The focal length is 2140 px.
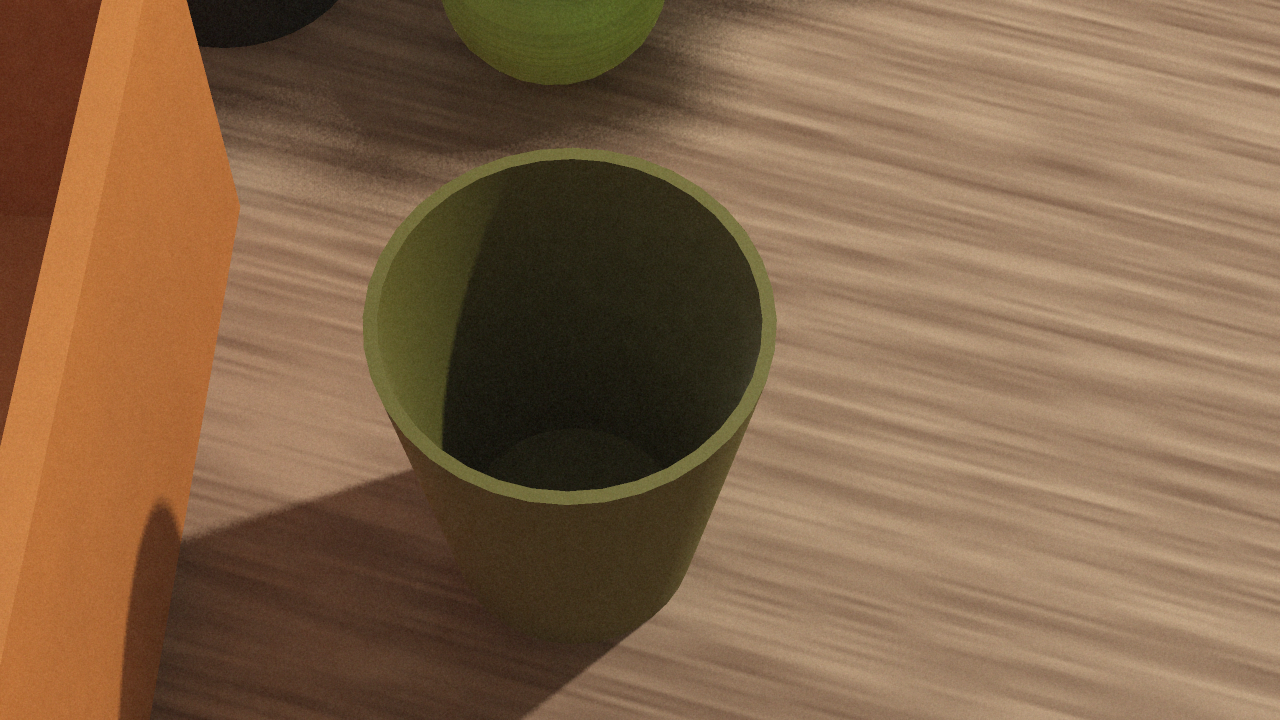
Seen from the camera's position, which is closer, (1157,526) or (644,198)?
(644,198)

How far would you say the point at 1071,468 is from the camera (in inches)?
21.62

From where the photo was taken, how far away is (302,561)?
0.533m

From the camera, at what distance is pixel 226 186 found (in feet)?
1.852

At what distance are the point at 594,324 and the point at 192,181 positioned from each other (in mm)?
105

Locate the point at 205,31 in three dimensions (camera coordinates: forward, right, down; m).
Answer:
(0.604, -0.123, -0.093)

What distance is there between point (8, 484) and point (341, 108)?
0.712 feet

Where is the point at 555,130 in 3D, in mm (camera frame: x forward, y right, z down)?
(598, -24, -64)

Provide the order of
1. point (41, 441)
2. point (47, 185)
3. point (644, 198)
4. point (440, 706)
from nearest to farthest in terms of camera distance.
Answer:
point (41, 441)
point (644, 198)
point (440, 706)
point (47, 185)

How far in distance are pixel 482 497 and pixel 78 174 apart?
10.8cm

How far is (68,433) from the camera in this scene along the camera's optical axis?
42.7 centimetres

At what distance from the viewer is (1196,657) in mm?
524

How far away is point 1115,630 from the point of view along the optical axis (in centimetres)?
52.7

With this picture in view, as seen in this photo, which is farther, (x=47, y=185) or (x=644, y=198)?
(x=47, y=185)

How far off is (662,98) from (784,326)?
81mm

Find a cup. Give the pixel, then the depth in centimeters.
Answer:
(570, 378), 53.0 centimeters

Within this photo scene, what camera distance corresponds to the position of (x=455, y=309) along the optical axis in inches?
19.22

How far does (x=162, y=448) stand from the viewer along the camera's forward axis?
509 mm
